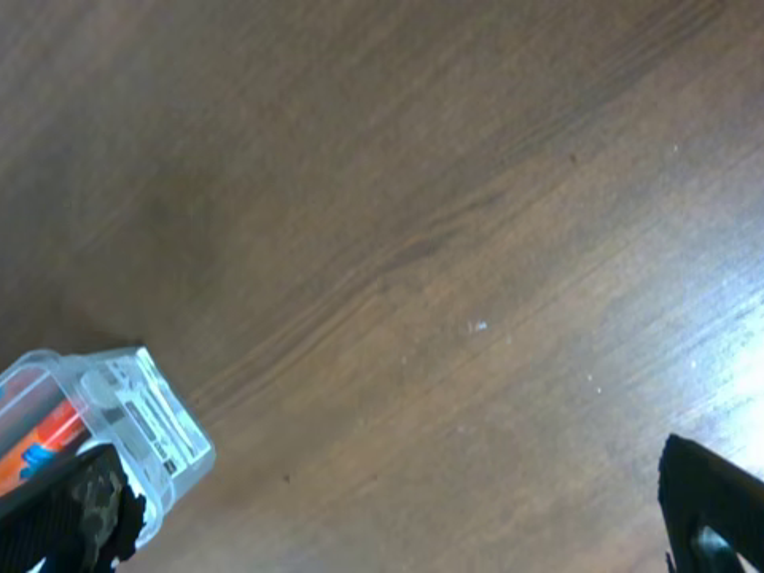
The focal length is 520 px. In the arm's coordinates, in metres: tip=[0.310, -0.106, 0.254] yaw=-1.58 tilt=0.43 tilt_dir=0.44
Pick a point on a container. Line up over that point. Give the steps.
Container: pixel (113, 384)
Going straight down, the gripper lands at: (448, 319)
Error right in the picture ≈ -0.219 m
Error up in the picture ≈ -0.045 m
Picture right, in the arm's axes = (cos(yaw), sin(yaw)) = (cos(-1.58), sin(-1.58)) = (-0.009, -1.000)
Picture up, in the arm's axes = (-sin(yaw), cos(yaw)) = (1.000, -0.009)
Move = error right × picture right + error up × picture up = -0.219 × (-0.009, -1.000) + (-0.045) × (1.000, -0.009) = (-0.043, 0.219) m
New position = tip + move = (0.310, -0.106) + (-0.043, 0.219) = (0.267, 0.113) m
Length of the move = √((-0.043)² + 0.219²) = 0.223 m
Lined up already (within 0.02 m)? 0.223 ≥ 0.02, so no
